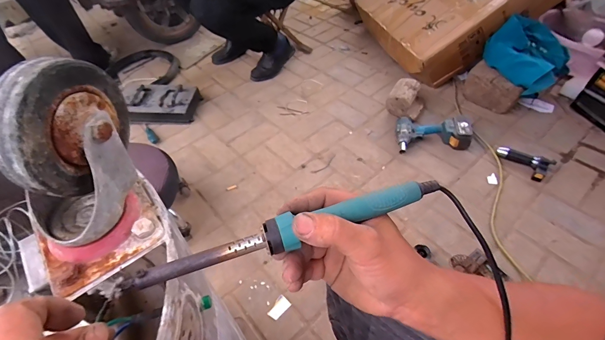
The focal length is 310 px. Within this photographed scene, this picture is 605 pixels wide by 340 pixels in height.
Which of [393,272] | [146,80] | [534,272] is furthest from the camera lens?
[146,80]

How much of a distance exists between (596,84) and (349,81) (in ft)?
2.68

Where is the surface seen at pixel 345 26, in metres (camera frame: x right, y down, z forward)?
(0.227, -0.753, 1.632)

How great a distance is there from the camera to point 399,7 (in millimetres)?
1316

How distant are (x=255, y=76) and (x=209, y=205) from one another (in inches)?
26.90

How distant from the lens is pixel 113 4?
1.44 metres

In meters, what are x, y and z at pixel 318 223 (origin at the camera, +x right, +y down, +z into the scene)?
(0.011, 0.037, 0.216)

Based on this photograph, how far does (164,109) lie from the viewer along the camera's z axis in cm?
122.9

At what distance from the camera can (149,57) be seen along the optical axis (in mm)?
1582

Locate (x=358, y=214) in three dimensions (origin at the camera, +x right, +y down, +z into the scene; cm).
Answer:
(4.2, 3.3, 23.3)

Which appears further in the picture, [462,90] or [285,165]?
[462,90]

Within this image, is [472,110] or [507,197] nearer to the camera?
[507,197]

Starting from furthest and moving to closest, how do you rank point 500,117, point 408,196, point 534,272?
1. point 500,117
2. point 534,272
3. point 408,196

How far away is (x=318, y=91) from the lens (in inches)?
51.73

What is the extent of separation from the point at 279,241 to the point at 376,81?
1191 mm

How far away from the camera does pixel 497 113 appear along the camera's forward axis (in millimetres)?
1112

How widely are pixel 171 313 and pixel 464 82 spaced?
4.322 feet

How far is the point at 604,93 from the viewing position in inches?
38.57

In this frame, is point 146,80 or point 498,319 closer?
point 498,319

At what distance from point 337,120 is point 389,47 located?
0.42 m

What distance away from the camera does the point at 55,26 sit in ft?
4.32

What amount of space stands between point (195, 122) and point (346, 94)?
2.040 feet

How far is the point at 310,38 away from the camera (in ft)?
5.17
